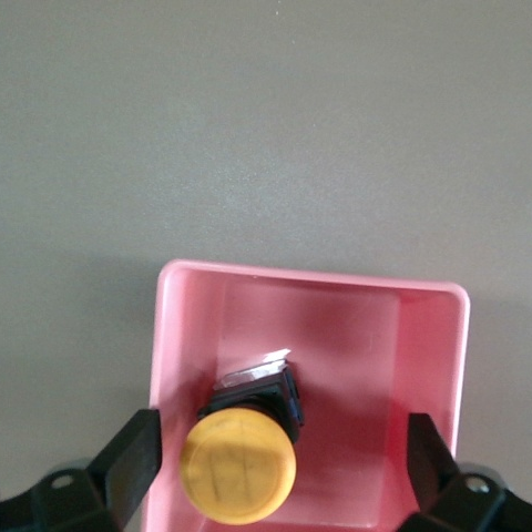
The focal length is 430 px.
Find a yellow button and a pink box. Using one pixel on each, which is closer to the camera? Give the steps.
Yellow button: pixel (238, 460), depth ~ 14.1 cm
Pink box: pixel (376, 344), depth ~ 22.0 cm
Comparison: 14.1 < 22.0
Answer: yellow button
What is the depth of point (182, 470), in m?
0.142
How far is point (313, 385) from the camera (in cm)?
22.0
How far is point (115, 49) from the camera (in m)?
0.212
